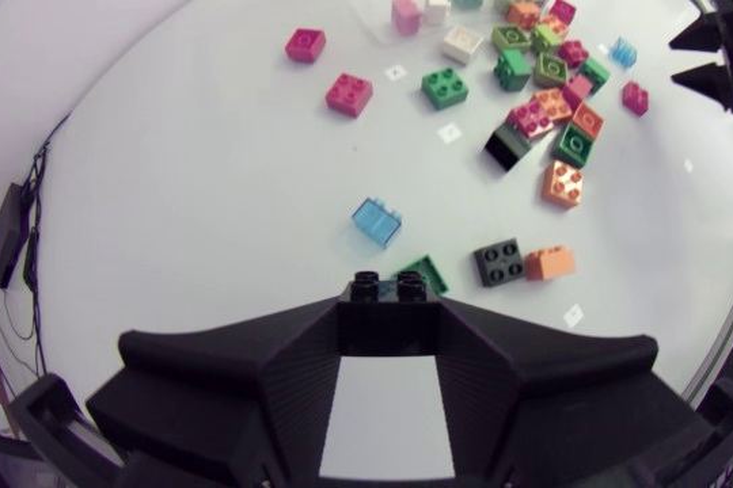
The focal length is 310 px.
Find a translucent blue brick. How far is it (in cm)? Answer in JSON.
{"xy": [378, 221], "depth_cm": 21.8}
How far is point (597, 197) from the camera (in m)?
0.248
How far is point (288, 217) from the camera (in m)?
0.252
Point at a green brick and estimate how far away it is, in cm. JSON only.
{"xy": [444, 87], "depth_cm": 25.1}
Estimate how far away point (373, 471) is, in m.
0.205
